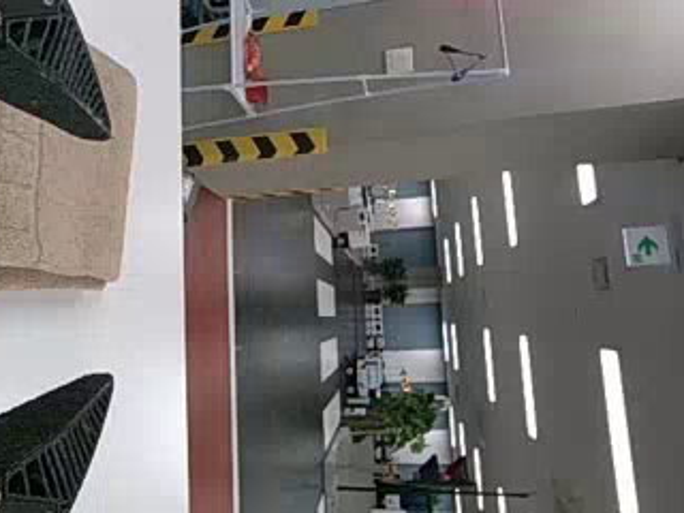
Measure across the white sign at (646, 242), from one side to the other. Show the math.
Actual span ~ 20.9 cm
Opposite edges: (645, 228), (649, 264)
Span in pixels = sqrt((649 - 645)**2 + (264 - 228)**2) = 36 px
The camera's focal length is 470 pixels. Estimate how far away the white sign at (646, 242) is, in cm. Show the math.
Distance from the camera = focal length * actual span / span in pixels = 470 * 20.9 / 36 = 272.9 cm
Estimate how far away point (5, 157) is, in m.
0.263
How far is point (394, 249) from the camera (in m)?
11.822
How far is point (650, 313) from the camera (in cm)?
296.5
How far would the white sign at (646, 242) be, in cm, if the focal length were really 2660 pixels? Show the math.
Distance from the camera = focal length * actual span / span in pixels = 2660 * 20.9 / 36 = 1544.3 cm
